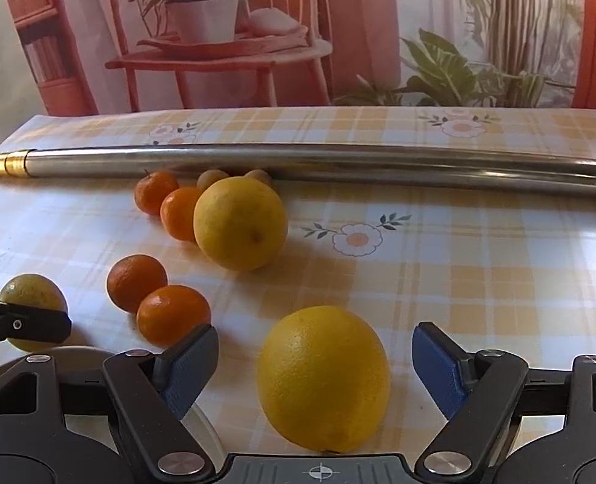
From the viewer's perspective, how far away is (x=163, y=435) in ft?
0.21

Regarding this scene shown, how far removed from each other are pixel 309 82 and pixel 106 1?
1.392 ft

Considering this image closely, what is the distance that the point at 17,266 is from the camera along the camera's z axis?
313mm

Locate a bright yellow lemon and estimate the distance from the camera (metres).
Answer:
(324,377), 0.160 metres

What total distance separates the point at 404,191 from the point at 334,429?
19.2cm

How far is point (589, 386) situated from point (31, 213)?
428 mm

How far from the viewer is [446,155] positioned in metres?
0.29

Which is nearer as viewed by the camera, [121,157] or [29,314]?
[29,314]

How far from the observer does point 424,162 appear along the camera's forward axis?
0.950 feet

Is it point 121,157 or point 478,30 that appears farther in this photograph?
point 478,30

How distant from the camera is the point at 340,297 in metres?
0.25

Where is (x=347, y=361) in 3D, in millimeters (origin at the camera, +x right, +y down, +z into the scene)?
(18, 44, 163)

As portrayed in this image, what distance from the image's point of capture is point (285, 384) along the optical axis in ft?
0.54

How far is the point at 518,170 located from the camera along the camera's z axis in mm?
271

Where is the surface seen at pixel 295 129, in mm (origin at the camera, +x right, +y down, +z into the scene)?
(-3, -101, 400)

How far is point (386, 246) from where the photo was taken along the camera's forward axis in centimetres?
27.2

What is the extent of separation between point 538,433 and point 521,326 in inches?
2.77

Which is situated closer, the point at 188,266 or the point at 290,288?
the point at 290,288
